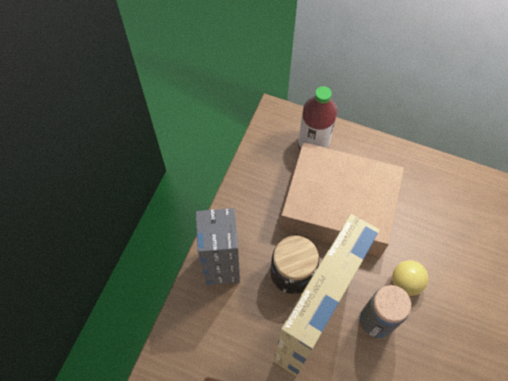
point [221, 201] distance from viewpoint - 115cm
farther target (point [252, 6], the box located at [218, 246]) - Point [252, 6]
the jar located at [385, 311] range from camera - 92cm
how much farther point [301, 40] is than point [313, 190] - 37cm
range to point [337, 158] - 112cm
point [419, 12] distance from viewpoint - 123cm
measured distance the jar located at [385, 311] to the box located at [218, 246] - 30cm
point [414, 77] depth value - 141cm
